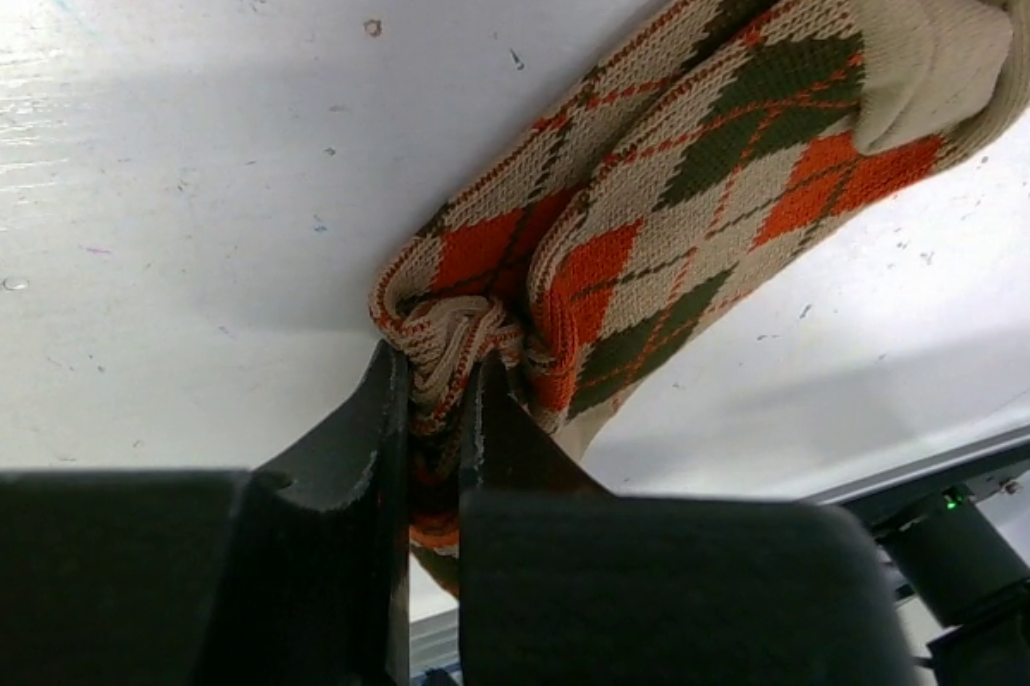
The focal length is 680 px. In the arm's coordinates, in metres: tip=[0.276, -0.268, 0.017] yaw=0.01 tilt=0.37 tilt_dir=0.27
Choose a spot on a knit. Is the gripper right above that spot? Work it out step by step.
Knit: pixel (845, 59)
Going straight down, the gripper lands at: (435, 322)
Offset right in the image: about 0.074 m
Offset up in the image: about 0.061 m
Image right, in the arm's axes = (cos(yaw), sin(yaw)) = (cos(0.01), sin(0.01)) = (1.000, 0.010)
Image up, in the arm's axes = (-sin(yaw), cos(yaw)) = (-0.010, 1.000)
Move = offset right * image right + offset up * image up = 0.074 * (1.000, 0.010) + 0.061 * (-0.010, 1.000) = (0.073, 0.062) m
New position = tip + move = (0.276, -0.268) + (0.073, 0.062) = (0.349, -0.206) m
Distance to move = sqrt(0.073^2 + 0.062^2) = 0.096 m
Lined up (within 0.02 m)? 0.096 >= 0.02, so no
